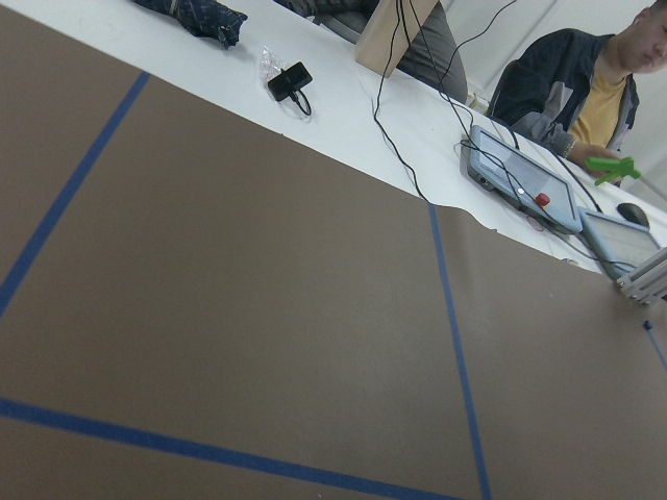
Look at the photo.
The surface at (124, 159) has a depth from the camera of 46.3 centimeters.
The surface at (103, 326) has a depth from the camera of 35.2 centimeters.
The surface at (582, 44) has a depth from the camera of 157.6 centimeters.
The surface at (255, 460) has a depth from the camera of 34.3 centimeters.
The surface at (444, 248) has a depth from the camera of 63.0 centimeters.
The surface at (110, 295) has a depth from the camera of 37.0 centimeters.
